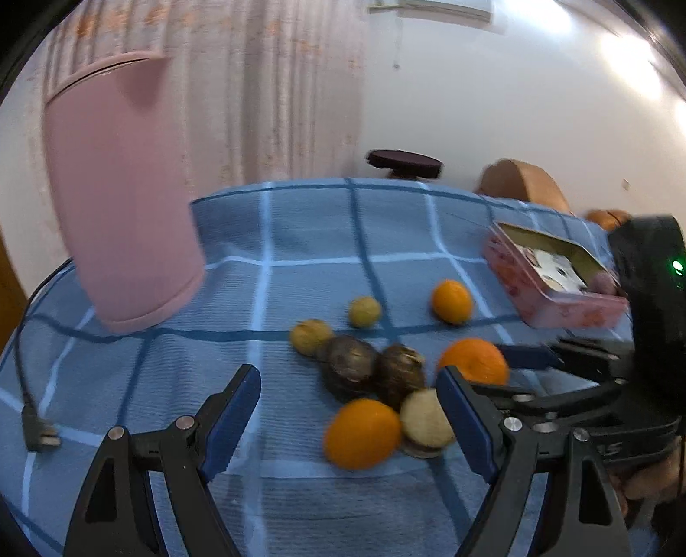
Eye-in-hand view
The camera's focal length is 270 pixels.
Seen from the camera, the surface at (269,73) lies further off than the surface at (132,228) by about 782 mm.
The 3D distance between the surface at (208,416) and the surface at (490,186) comes to 2084 mm.
From the lens, the surface at (270,330) is about 196 mm away.
From the lens, the surface at (425,155) is about 2297 mm away.
